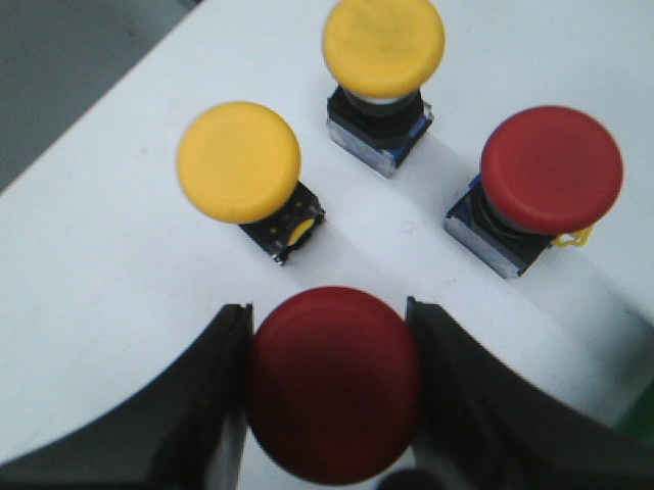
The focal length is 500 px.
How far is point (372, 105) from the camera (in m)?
0.175
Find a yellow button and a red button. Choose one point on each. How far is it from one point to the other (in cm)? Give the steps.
Yellow button: pixel (239, 150), depth ≈ 15.1 cm
Red button: pixel (332, 383), depth ≈ 10.2 cm
Gap across the image ≈ 6.1 cm
Depth gap = 15.1 - 10.2 = 4.9 cm
Straight-line distance = √(gap across the image² + depth gap²) = √(6.1² + 4.9²) = 7.8 cm
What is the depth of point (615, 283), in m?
0.208
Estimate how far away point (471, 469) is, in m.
0.081
